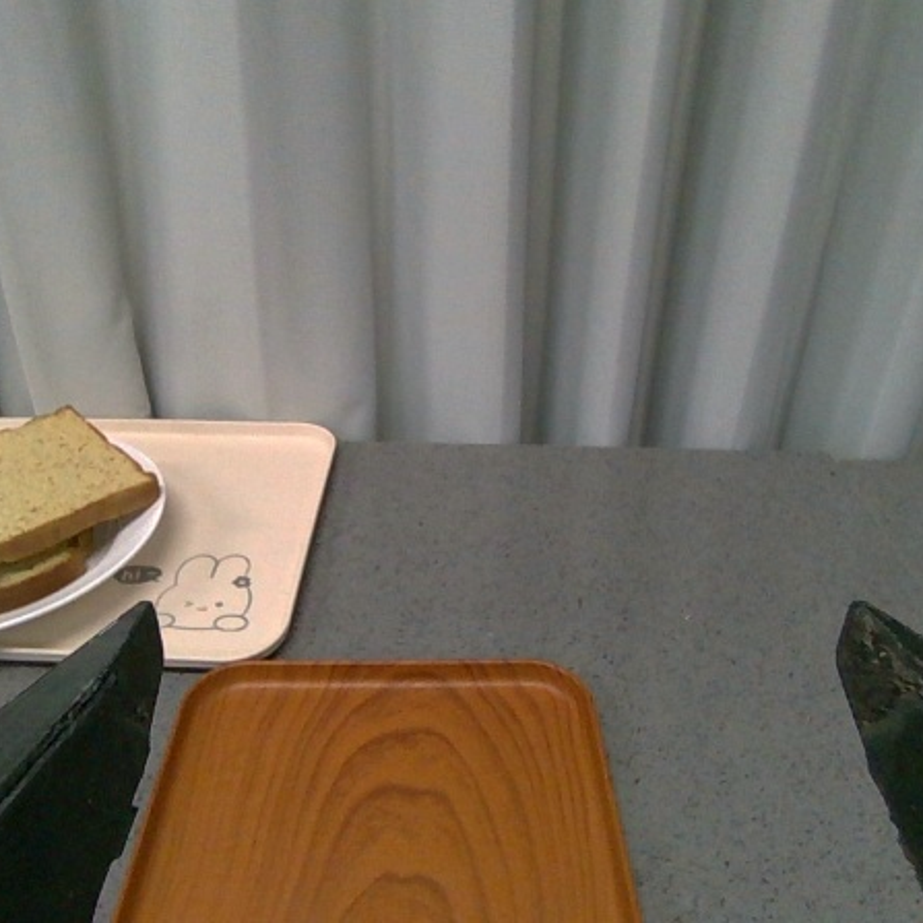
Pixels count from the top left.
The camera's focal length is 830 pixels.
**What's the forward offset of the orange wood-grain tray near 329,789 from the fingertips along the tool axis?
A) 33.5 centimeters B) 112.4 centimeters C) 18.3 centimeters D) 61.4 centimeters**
C) 18.3 centimeters

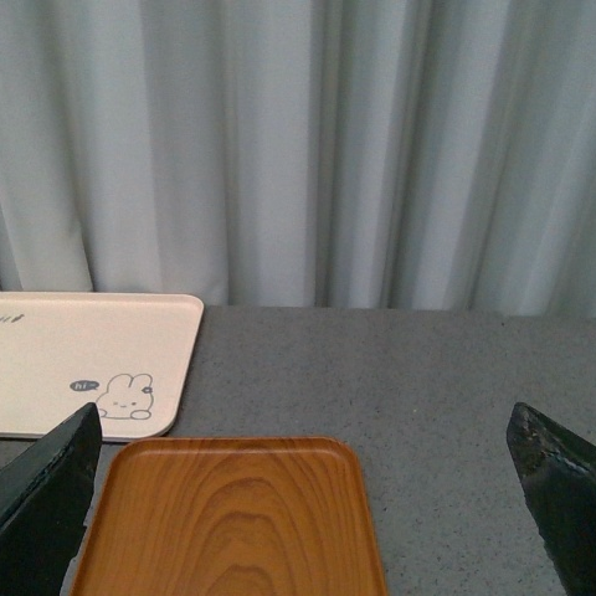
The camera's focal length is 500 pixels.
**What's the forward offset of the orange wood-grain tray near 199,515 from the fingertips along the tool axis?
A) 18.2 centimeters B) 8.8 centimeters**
A) 18.2 centimeters

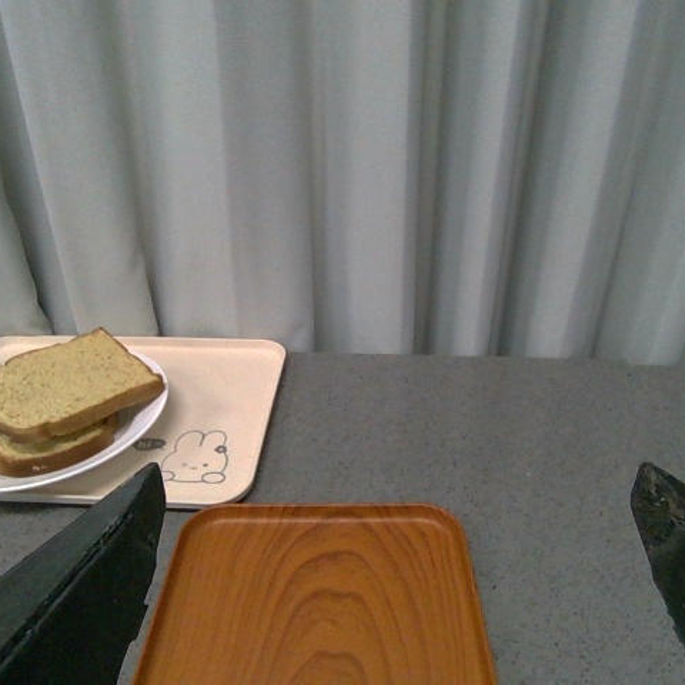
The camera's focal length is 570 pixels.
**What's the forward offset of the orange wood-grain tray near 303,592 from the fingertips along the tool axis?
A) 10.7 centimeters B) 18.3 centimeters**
B) 18.3 centimeters

